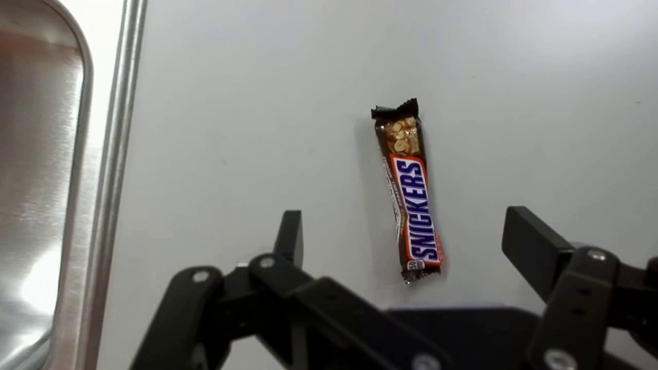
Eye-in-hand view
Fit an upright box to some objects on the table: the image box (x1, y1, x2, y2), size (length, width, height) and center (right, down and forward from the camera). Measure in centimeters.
1. Snickers candy bar: [371, 99, 443, 284]; [12.6, 3.2, 2.7]; [5.7, 0.5, 27.0] cm

